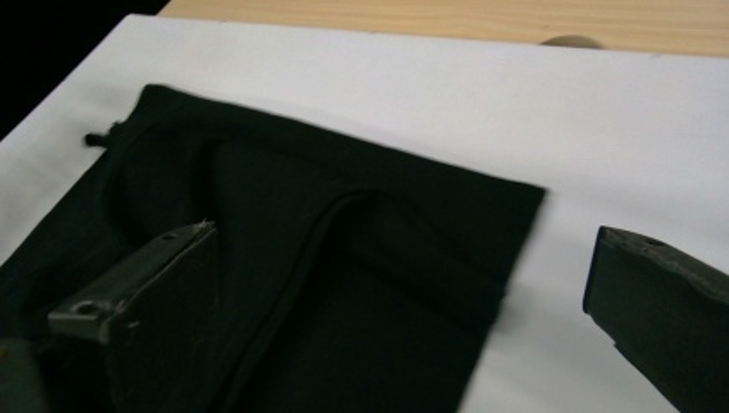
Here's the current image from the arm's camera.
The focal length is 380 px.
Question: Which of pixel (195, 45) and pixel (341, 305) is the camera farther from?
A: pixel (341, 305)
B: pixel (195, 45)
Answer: B

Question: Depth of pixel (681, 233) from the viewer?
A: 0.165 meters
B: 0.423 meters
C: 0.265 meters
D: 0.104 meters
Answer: A

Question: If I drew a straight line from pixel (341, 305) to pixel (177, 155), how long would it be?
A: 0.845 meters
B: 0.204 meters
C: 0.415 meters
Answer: B

